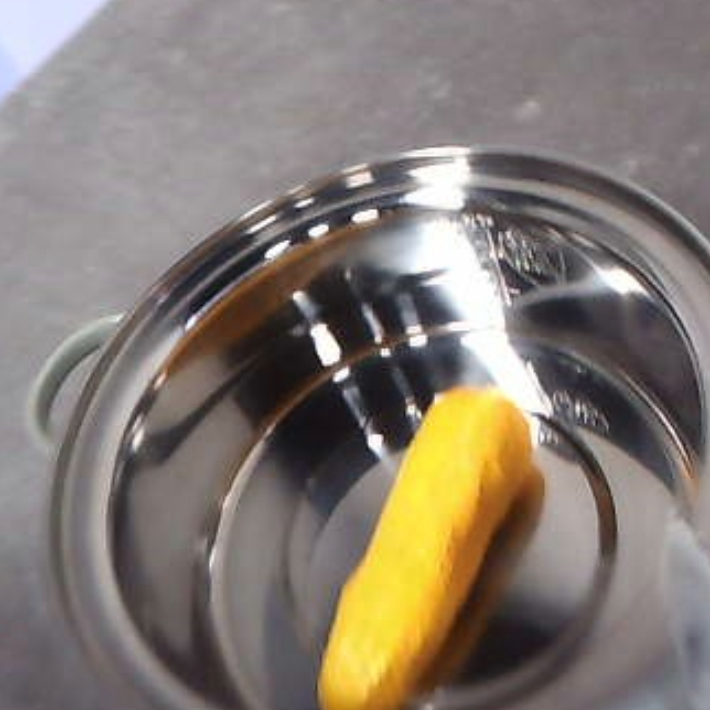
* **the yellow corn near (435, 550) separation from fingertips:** 9 in
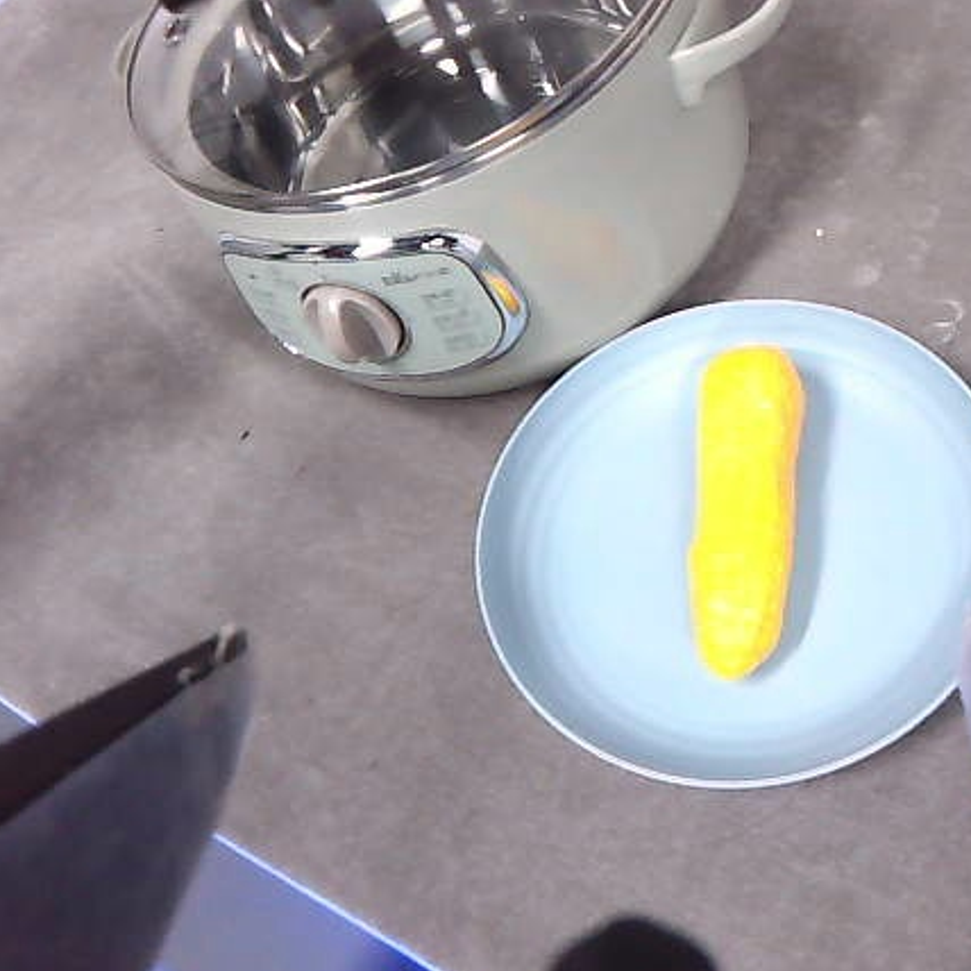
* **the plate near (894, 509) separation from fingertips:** 11 in
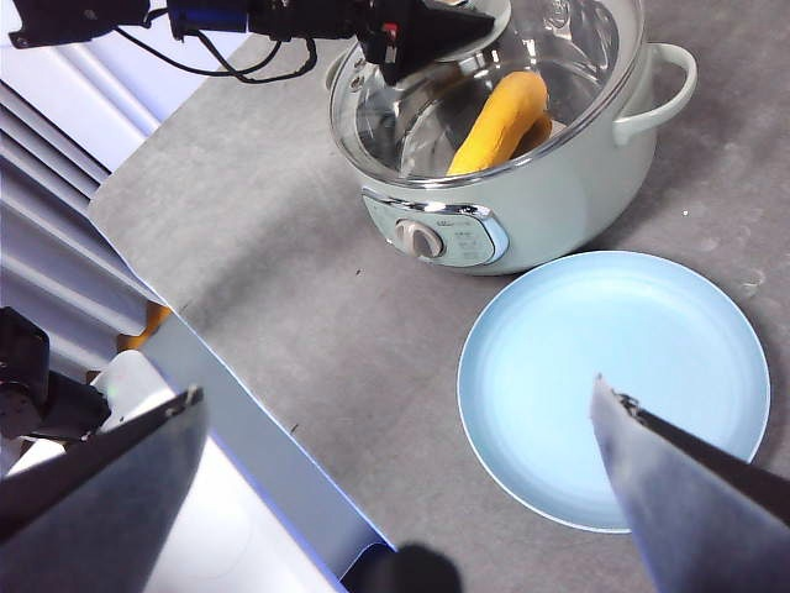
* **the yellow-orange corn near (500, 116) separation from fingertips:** 15 in
